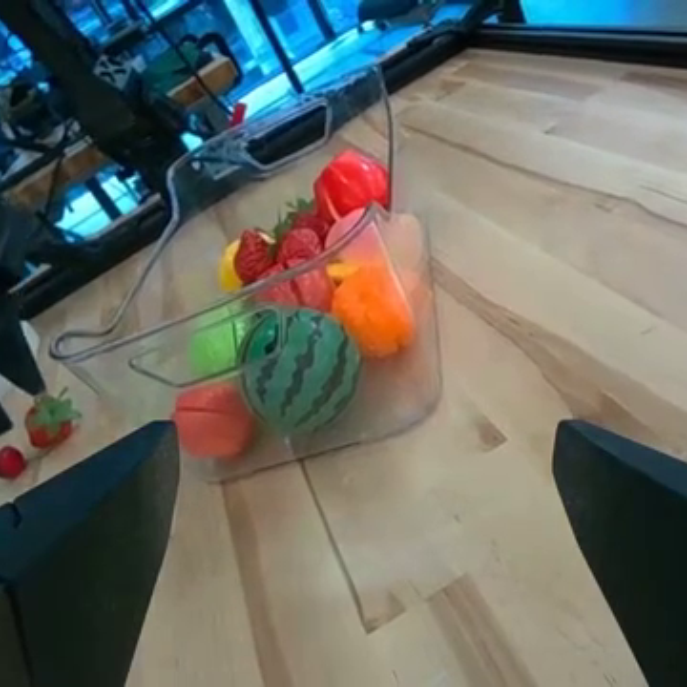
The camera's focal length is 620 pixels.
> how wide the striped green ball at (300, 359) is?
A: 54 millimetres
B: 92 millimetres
A: 54 millimetres
